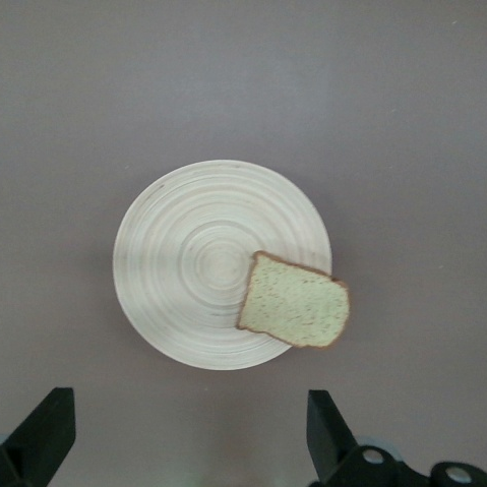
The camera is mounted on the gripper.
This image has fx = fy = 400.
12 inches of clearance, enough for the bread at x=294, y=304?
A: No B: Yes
B
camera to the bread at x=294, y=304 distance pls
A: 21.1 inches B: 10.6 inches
A
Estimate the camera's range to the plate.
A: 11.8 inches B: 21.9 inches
B
